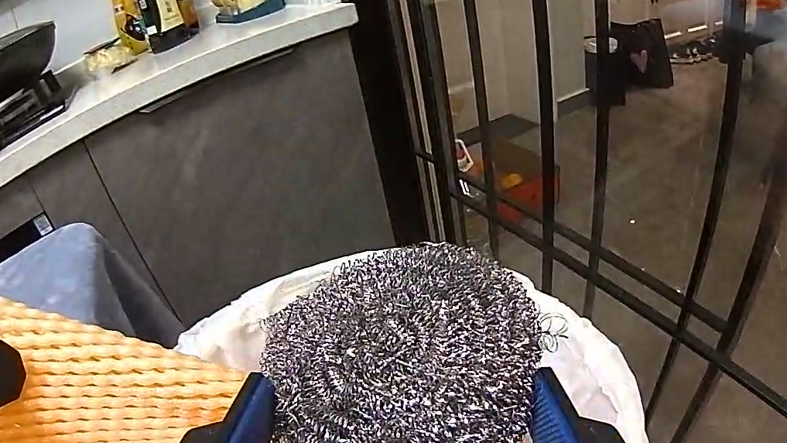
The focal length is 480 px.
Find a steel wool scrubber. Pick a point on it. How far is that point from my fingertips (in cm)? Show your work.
Where the fingertips would meet: pixel (405, 395), depth: about 12.9 cm
Steel wool scrubber: pixel (400, 371), depth: about 11.1 cm
Ahead = object depth - fingertip depth = 11.1 - 12.9 = -1.8 cm
Right of the fingertips: about -0.1 cm
Down from the fingertips: about -1.1 cm
Distance = sqrt(ahead^2 + right^2 + down^2) = sqrt((-1.8)^2 + (-0.1)^2 + (-1.1)^2) = 2.1 cm
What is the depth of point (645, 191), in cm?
50.6
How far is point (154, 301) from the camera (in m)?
0.507
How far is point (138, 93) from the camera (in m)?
0.647
